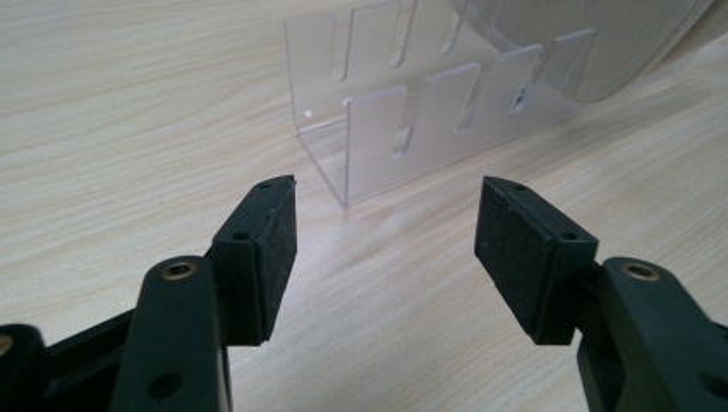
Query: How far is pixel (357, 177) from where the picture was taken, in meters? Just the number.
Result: 0.179
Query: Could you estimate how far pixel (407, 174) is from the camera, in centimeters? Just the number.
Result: 20.1
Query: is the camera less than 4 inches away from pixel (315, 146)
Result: no
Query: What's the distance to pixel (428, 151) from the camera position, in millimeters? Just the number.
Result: 193
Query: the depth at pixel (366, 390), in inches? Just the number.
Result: 5.7
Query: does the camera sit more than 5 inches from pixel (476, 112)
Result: yes
